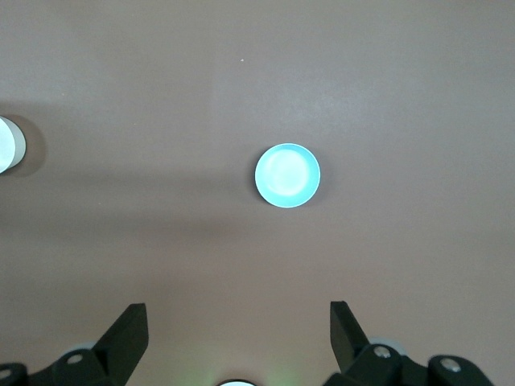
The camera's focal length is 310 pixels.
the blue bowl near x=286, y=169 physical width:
5 inches
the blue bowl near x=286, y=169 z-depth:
24 inches
